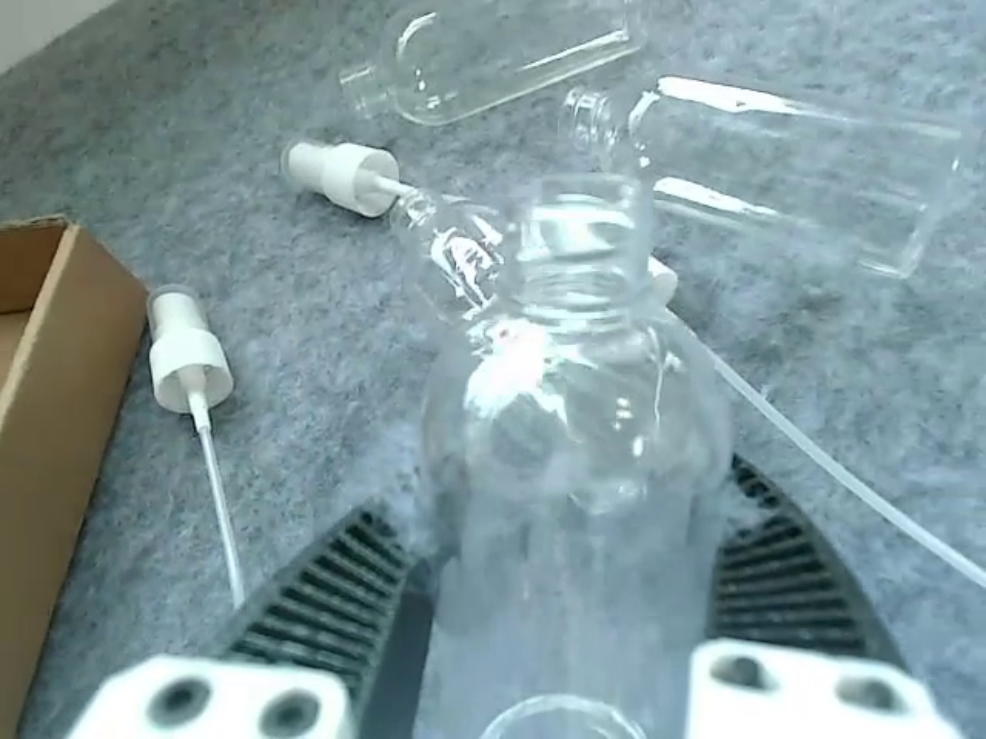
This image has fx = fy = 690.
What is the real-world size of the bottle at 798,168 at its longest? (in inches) Best guess, 5.1 inches.
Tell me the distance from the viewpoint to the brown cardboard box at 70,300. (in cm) 21.4 centimeters from the camera.
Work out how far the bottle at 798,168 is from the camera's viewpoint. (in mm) It's 224 millimeters away.
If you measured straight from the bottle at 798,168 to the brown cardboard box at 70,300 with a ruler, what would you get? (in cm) I'd say 23.2 centimeters.
